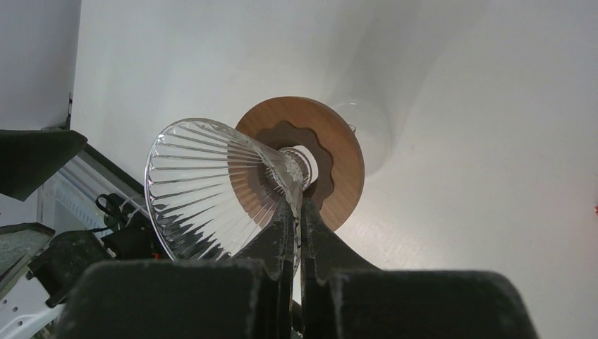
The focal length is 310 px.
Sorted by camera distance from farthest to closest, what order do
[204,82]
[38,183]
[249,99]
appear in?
[204,82], [249,99], [38,183]

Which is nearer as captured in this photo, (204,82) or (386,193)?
(386,193)

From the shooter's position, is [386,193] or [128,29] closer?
[386,193]

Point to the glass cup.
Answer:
(377, 135)

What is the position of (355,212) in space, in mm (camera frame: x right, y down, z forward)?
(62, 49, 348)

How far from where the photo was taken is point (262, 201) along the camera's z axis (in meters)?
0.197

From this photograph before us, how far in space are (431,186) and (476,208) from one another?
46 millimetres

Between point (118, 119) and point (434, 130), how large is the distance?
46.6 centimetres

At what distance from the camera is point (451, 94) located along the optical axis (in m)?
0.281

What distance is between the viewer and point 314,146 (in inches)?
7.57

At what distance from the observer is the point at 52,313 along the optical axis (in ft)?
1.238

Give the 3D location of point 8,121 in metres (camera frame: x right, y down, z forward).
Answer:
(-0.516, -0.084, 0.530)

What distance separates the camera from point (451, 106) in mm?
283

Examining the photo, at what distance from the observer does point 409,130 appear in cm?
30.4

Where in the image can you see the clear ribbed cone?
(204, 184)

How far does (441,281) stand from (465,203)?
0.303 metres

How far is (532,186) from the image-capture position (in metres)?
0.269

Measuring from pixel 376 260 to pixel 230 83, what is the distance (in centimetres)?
27.6

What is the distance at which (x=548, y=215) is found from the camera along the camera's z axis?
269 millimetres

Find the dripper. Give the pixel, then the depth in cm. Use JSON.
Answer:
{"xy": [338, 135], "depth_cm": 18.5}
